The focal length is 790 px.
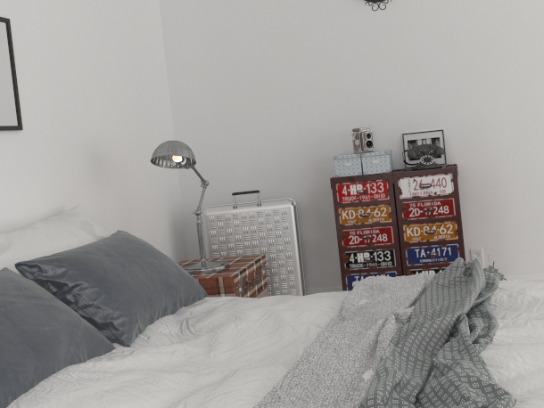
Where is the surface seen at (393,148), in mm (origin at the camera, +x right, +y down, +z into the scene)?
(768, -352, 4956)

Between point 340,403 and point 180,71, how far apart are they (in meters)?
3.71

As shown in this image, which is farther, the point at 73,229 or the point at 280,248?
the point at 280,248

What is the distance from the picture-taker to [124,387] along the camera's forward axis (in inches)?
86.9

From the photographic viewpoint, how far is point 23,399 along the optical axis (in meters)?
2.09

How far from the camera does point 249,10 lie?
508 cm

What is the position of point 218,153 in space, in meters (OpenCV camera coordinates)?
(-0.36, -0.33, 5.23)

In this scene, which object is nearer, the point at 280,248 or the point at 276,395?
the point at 276,395

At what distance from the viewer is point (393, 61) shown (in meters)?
4.90

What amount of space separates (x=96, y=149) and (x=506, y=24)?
253 cm

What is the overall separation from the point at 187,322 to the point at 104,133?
5.31 feet

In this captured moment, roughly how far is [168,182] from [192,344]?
2506 millimetres

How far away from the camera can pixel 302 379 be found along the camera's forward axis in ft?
6.93

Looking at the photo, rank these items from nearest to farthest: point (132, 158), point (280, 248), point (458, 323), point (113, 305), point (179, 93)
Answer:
point (458, 323) < point (113, 305) < point (132, 158) < point (280, 248) < point (179, 93)

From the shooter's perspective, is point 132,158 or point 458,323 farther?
point 132,158

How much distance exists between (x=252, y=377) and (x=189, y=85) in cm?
330

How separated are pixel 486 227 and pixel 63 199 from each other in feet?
8.41

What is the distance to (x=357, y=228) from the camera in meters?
4.78

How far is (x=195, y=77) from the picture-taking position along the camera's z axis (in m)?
5.21

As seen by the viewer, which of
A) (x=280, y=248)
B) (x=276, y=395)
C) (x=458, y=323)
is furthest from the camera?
(x=280, y=248)

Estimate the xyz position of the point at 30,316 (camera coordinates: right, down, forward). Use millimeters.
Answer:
(-702, 327, 2340)

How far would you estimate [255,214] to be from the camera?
16.1 feet

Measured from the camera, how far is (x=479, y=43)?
4.77 metres
